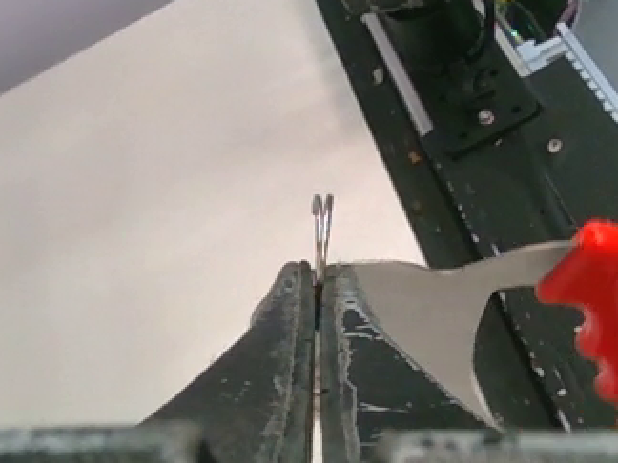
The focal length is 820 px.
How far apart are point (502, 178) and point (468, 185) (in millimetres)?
24

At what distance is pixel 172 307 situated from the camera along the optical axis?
0.610 metres

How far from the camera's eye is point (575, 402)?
0.453 m

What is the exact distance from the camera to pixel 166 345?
1.949 ft

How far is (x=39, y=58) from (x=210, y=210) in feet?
1.261

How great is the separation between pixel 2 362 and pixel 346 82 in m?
0.349

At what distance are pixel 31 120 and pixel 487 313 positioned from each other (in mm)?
509

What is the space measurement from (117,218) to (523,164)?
13.20 inches

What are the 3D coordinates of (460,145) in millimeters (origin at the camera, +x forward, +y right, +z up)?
(566, 106, 60)

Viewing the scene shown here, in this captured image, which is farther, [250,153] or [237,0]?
[237,0]

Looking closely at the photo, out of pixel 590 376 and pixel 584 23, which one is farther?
pixel 584 23

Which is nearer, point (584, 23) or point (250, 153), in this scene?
point (584, 23)

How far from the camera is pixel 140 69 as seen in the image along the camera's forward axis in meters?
0.779

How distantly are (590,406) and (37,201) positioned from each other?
1.660 ft

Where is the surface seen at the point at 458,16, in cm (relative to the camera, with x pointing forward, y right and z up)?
(56.3, 10.5, 15.1)

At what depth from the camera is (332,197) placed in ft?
1.973

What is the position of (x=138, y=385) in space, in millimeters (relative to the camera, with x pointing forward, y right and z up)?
(586, -119, -108)

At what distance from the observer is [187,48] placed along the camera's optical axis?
30.19 inches

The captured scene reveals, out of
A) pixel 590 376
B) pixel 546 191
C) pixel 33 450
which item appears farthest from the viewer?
pixel 546 191

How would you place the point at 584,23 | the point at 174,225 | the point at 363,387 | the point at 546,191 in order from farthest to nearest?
the point at 174,225, the point at 584,23, the point at 546,191, the point at 363,387

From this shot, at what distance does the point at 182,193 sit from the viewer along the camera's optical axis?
66.8 cm

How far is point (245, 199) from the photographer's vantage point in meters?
0.636

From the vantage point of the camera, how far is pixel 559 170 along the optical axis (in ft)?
1.731
